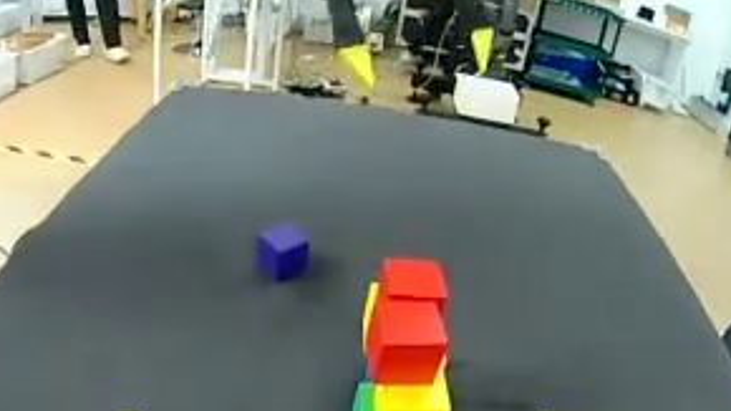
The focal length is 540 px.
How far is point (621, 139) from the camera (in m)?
3.19
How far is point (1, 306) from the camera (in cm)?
35.2
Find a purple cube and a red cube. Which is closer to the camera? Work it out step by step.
Purple cube: pixel (283, 245), depth: about 42.5 cm
Red cube: pixel (407, 346), depth: about 23.2 cm
Depths: 23.2 < 42.5
Closer: red cube
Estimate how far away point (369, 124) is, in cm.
73.4
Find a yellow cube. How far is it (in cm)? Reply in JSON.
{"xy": [412, 409], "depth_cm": 23.9}
